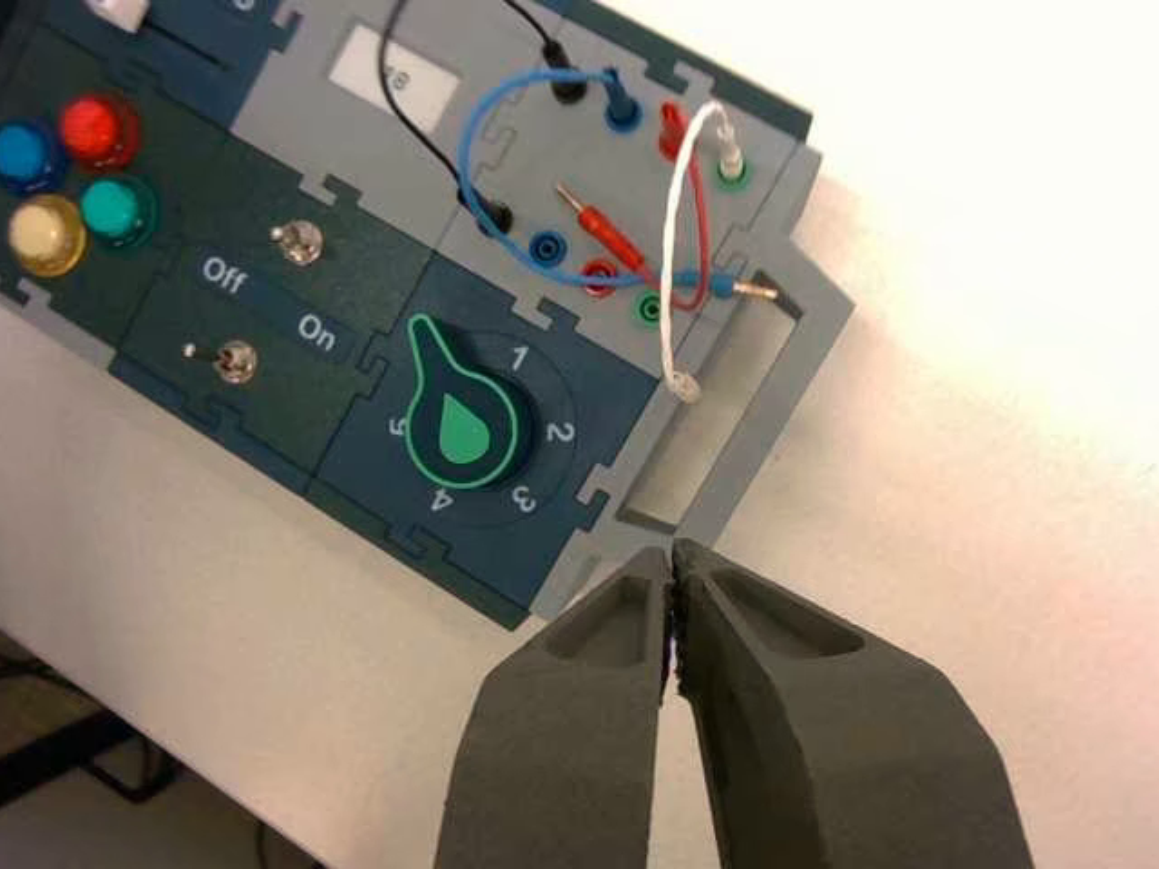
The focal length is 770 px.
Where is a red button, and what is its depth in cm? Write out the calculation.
Position in the image: (100, 125)
Endpoints: (100, 96), (100, 169)
Size in pixels = 169 - 96 = 73 px
Real size ≈ 2.8 cm
Distance = focal length × real size / size in pixels = 770 × 2.8 / 73 = 29.5 cm
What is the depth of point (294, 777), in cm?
39.6
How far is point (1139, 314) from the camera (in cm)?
34.3
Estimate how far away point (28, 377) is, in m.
0.412
